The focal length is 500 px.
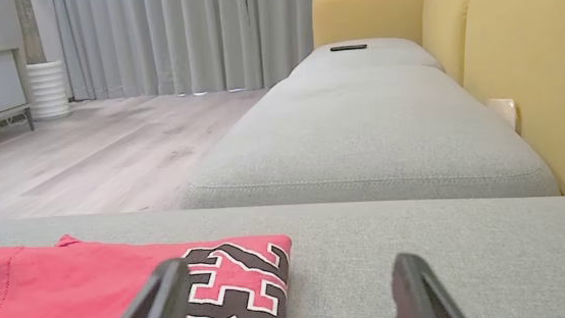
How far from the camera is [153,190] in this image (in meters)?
1.805

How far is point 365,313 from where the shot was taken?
298 millimetres

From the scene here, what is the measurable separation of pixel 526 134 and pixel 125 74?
12.355ft

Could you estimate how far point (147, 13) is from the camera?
4.055m

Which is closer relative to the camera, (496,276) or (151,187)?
(496,276)

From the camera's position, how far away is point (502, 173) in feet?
2.236

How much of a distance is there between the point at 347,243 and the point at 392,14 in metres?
2.696

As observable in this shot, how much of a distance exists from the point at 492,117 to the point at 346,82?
47.2cm

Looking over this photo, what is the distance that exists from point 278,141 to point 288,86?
0.626 metres

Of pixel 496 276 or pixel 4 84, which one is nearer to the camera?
pixel 496 276

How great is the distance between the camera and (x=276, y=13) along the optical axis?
3921 millimetres

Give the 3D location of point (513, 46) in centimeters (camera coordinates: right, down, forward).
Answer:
(46.9, -22.7, 105.5)

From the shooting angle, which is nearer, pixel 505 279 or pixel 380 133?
pixel 505 279

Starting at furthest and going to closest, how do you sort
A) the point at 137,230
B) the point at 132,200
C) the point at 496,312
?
the point at 132,200 → the point at 137,230 → the point at 496,312

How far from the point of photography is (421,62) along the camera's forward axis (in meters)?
1.775

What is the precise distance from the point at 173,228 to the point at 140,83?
3.947m

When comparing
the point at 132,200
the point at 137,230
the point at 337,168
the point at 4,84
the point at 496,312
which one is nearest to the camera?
the point at 496,312

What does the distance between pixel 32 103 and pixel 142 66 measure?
1.059 meters

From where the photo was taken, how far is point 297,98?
3.807 ft

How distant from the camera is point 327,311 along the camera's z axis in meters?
0.302

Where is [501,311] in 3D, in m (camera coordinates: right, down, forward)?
(0.131, 0.091, 0.290)

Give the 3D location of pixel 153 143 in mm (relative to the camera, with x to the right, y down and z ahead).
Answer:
(-647, -75, 2540)

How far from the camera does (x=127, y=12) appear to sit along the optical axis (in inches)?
160.36
